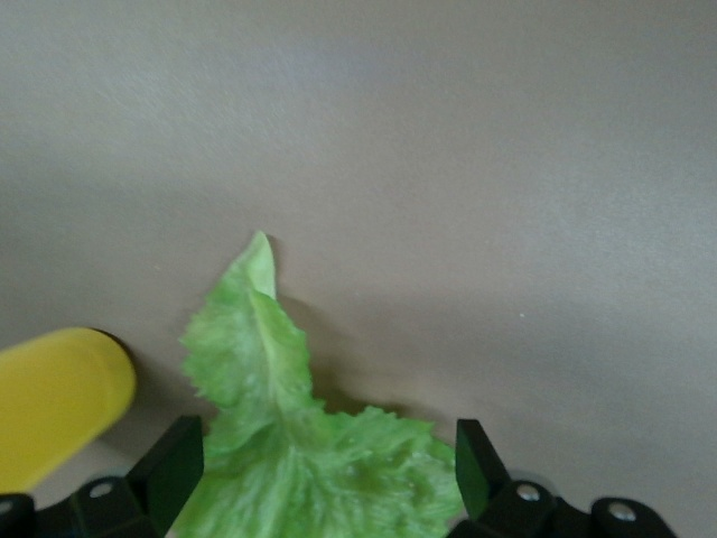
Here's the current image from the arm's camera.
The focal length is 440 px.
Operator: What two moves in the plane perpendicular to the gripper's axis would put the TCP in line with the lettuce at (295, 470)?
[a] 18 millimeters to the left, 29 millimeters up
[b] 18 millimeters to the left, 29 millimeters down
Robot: b
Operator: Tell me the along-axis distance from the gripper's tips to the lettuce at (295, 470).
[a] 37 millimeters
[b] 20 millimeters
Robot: b
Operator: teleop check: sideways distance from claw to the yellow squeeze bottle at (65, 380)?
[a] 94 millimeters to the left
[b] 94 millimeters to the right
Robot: a
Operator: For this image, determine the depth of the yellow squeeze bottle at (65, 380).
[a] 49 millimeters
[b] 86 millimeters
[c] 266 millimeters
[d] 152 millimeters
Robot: d
